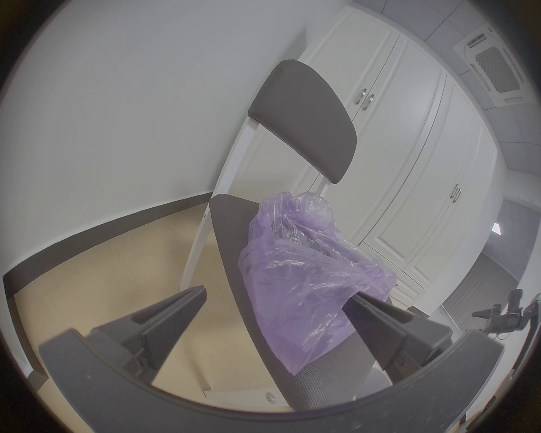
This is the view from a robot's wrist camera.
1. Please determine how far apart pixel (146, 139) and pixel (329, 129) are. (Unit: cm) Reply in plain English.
Pixel (146, 139) and pixel (329, 129) are 62.0 cm apart.
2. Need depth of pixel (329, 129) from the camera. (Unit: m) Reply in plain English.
In camera coordinates, pixel (329, 129) has a depth of 0.343 m.
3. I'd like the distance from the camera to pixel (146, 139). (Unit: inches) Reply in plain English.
From the lens, pixel (146, 139) is about 15.4 in away.
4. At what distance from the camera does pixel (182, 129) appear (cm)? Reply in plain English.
The camera sees pixel (182, 129) at a depth of 52.1 cm.
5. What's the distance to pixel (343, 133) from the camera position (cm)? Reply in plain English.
Relative to the camera, pixel (343, 133) sits at a depth of 37.9 cm.
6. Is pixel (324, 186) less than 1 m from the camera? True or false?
True
